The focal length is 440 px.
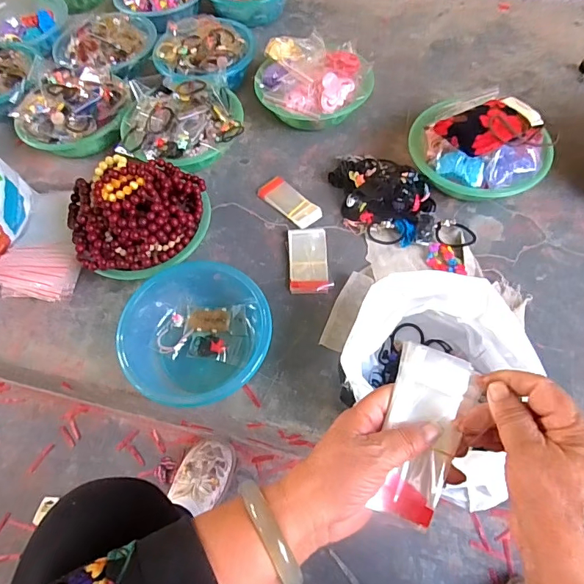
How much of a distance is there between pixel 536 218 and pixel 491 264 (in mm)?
139

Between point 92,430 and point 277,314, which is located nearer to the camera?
point 277,314

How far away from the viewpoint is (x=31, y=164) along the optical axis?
914 millimetres

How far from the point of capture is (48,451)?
817 mm

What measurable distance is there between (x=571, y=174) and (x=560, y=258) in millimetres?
210

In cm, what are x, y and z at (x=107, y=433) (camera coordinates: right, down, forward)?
(-35.7, 27.5, 82.8)

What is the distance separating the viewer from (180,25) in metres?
1.00

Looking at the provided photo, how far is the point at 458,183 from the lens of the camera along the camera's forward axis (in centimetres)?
77.8

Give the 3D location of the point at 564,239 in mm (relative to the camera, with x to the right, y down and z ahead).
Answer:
(470, -90, 779)

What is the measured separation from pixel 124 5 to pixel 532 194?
1.03m

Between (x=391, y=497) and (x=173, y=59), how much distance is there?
3.126ft

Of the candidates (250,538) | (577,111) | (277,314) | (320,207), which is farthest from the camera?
(577,111)

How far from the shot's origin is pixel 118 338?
63.8 cm

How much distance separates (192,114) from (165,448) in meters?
0.64

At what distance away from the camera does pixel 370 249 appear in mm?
782

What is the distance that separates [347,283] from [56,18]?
3.406 ft

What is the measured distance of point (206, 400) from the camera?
0.62 metres

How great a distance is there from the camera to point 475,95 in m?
0.86

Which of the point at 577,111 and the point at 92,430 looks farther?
the point at 577,111

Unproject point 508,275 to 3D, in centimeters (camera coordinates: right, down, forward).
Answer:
(36.2, -2.7, 75.1)

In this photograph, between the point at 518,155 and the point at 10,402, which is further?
the point at 10,402

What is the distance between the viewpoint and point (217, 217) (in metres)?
0.82

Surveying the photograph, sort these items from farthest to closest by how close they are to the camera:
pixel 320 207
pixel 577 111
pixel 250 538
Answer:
pixel 577 111 > pixel 320 207 > pixel 250 538
